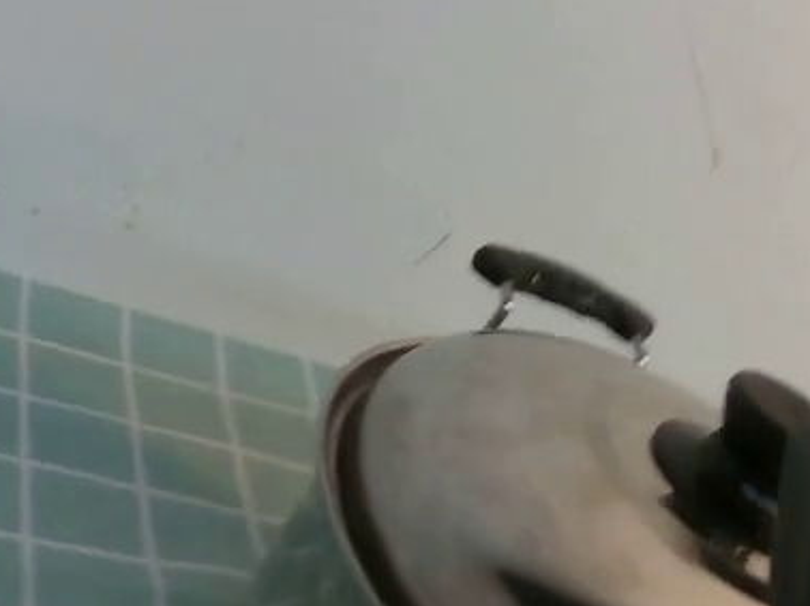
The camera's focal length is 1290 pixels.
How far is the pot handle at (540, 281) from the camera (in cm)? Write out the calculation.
Real span ≈ 7.9 cm
Edges: (478, 251), (647, 334)
Apparent span = √((647 − 478)² + (334 − 251)²) = 188 px
Depth = focal length × real span ÷ apparent span = 1290 × 7.9 ÷ 188 = 54.2 cm
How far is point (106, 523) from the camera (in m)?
0.503
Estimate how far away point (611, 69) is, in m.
0.606
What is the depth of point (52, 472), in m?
0.512
